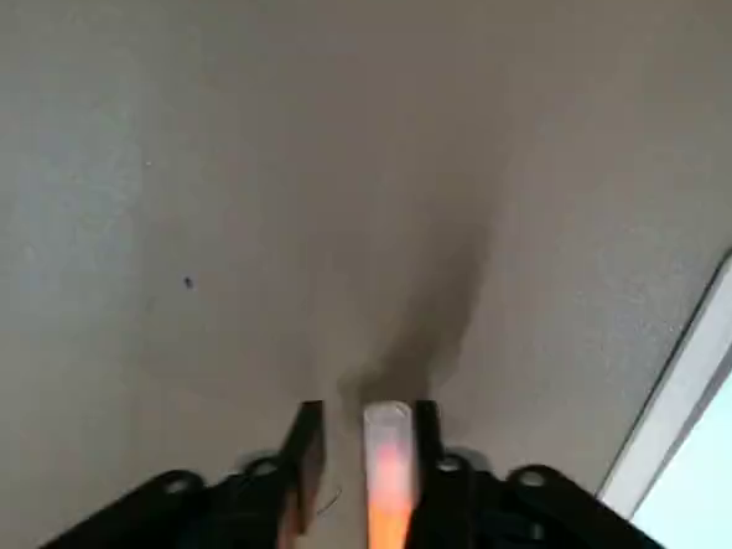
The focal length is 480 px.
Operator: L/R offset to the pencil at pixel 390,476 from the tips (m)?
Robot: 0.006 metres right.
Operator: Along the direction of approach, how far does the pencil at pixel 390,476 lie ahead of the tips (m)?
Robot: 0.009 metres.
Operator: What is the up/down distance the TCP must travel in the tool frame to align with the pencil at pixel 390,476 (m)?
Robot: 0.025 metres down.
